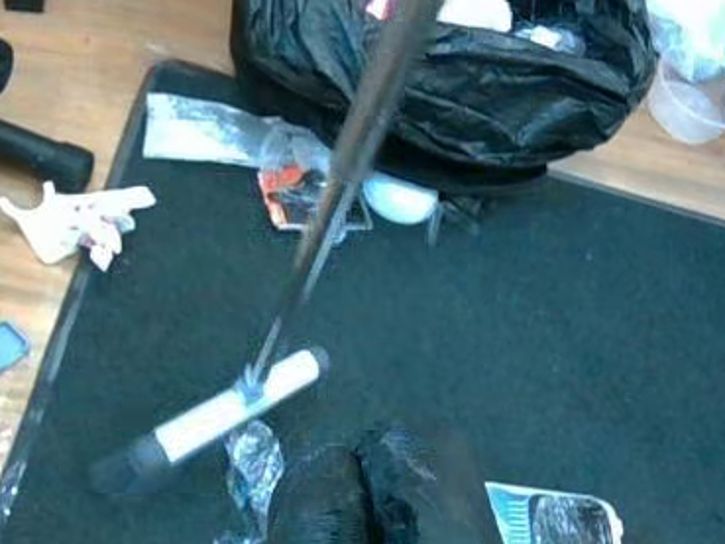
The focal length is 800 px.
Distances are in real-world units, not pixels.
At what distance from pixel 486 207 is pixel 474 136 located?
13.1cm

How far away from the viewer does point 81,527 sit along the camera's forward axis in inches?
26.97

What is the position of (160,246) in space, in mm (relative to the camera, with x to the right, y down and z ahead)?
(-219, -27, 851)

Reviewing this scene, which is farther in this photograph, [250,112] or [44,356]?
[250,112]

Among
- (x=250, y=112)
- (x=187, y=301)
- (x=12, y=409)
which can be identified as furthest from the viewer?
(x=250, y=112)

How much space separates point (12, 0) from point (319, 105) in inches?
16.39

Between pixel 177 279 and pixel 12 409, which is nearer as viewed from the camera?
pixel 12 409

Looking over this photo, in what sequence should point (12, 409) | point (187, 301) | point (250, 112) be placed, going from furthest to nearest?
1. point (250, 112)
2. point (187, 301)
3. point (12, 409)

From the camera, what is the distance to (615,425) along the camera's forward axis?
907 mm

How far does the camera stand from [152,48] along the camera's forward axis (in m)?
1.00

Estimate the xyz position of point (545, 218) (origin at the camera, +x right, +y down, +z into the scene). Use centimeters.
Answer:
(22.7, -6.6, 102.7)

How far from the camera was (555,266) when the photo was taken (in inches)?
39.18

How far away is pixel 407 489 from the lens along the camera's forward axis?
77 mm

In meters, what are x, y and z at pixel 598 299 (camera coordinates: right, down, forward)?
(0.284, 0.034, 0.988)

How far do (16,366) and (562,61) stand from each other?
2.110 feet

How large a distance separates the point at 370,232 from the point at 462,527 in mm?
868

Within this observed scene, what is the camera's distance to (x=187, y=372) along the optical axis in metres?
0.79

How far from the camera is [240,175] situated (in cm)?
92.6

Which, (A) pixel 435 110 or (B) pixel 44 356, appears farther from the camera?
(A) pixel 435 110

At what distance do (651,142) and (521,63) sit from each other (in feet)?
1.23

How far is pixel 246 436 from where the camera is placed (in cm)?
76.3

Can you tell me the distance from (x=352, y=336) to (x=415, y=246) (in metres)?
0.15

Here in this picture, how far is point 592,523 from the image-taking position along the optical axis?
788 millimetres
